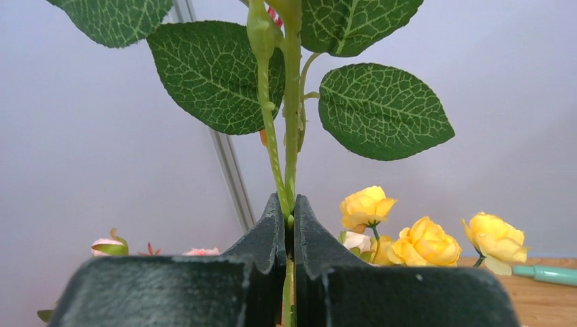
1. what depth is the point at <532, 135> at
54.3 centimeters
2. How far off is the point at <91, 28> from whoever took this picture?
7.6 centimeters
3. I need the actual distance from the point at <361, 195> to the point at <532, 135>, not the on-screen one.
46.1 centimeters
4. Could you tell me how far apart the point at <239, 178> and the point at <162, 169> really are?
25.2 centimeters
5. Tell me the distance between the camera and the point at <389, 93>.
8.7 centimeters
